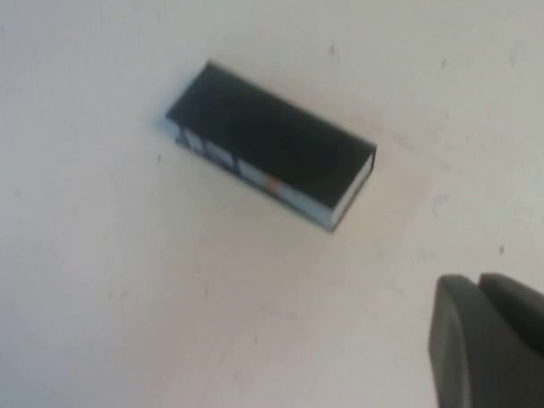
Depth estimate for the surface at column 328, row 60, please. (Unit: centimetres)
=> 53.4 centimetres.
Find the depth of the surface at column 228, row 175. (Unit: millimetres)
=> 483 millimetres.
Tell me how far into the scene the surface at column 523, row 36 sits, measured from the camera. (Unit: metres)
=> 0.521 metres.
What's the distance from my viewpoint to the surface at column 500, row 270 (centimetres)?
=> 41.7 centimetres.
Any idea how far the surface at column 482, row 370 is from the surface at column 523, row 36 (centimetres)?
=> 52.4 centimetres.
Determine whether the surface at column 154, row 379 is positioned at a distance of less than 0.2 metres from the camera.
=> No.
